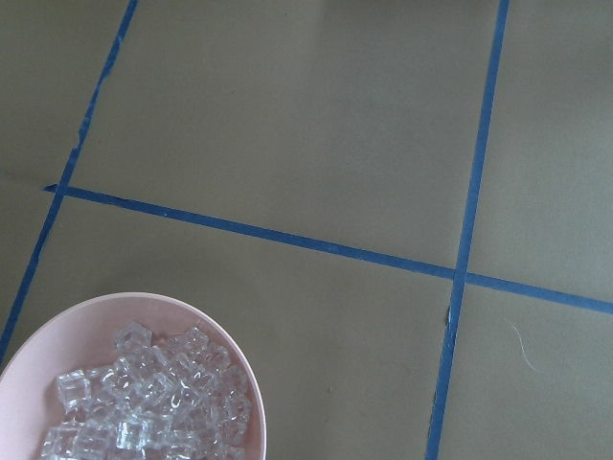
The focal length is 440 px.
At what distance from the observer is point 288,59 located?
472 mm

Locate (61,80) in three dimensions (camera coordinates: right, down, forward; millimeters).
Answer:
(-267, -160, 480)

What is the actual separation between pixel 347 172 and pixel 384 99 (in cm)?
8.9

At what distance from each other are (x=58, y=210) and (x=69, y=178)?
0.03 meters

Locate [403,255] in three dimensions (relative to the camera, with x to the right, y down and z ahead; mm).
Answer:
(90, 25, 417)

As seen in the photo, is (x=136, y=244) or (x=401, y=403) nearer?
(x=401, y=403)

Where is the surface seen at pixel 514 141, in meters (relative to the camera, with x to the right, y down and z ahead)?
(0.205, -0.086, 0.438)

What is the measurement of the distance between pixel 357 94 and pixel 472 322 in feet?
0.82

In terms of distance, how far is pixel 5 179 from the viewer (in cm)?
45.6

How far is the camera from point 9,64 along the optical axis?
48.8 centimetres

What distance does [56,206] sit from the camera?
44.7 centimetres

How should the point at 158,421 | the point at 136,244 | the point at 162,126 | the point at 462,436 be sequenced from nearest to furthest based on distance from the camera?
the point at 158,421 → the point at 462,436 → the point at 136,244 → the point at 162,126

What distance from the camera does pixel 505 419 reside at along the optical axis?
38.0 cm

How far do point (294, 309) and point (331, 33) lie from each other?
295 millimetres

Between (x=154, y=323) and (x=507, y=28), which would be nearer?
(x=154, y=323)

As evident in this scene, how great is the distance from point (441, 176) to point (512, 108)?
10.4cm

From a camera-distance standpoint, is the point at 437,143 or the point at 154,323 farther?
the point at 437,143

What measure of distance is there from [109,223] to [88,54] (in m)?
0.20

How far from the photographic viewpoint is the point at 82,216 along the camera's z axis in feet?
1.45

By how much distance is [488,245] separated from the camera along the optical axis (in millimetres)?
415

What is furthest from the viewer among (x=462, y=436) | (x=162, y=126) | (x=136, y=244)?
(x=162, y=126)

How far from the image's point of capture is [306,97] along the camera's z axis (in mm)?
461

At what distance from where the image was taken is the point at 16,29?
0.50 metres
